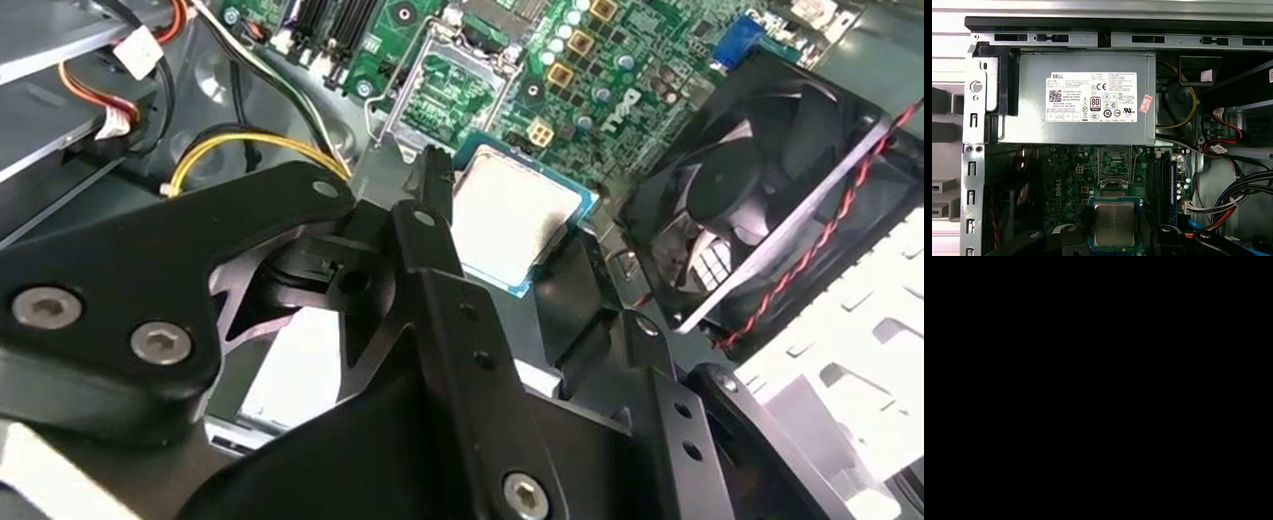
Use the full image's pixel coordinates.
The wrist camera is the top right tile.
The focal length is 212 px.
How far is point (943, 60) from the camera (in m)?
0.340
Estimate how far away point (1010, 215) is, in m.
0.176
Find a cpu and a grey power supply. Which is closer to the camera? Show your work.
Cpu: pixel (1114, 223), depth ≈ 15.4 cm
Grey power supply: pixel (1086, 95), depth ≈ 17.9 cm
Comparison: 15.4 < 17.9
Closer to the camera: cpu
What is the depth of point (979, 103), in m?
0.166
